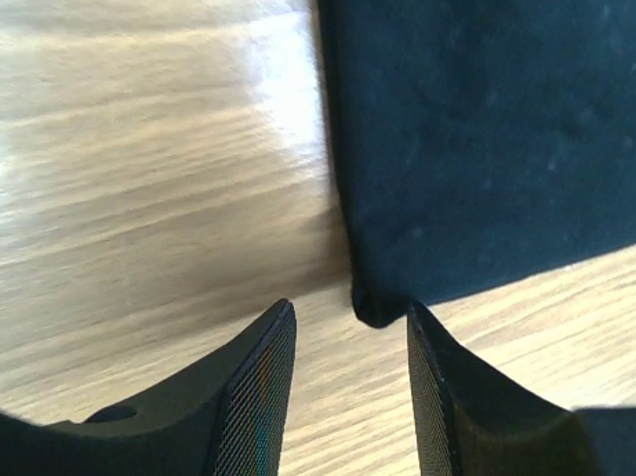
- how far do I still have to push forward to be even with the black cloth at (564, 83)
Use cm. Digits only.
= 4.9
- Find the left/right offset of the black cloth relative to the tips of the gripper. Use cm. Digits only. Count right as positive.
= +6.1
